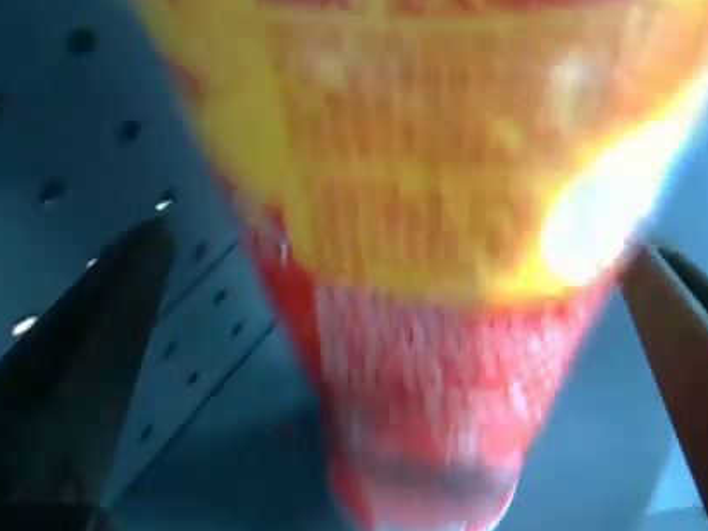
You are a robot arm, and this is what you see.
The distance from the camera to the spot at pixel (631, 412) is 208 mm.
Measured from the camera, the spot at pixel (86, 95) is 124 mm away.
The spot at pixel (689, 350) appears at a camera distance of 98 mm.
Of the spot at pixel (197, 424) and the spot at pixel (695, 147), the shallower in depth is the spot at pixel (197, 424).
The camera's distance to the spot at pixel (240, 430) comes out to 209 mm.
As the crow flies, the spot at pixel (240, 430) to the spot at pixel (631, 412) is 145 mm.
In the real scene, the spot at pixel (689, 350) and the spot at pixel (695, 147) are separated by 240 mm, point to point.
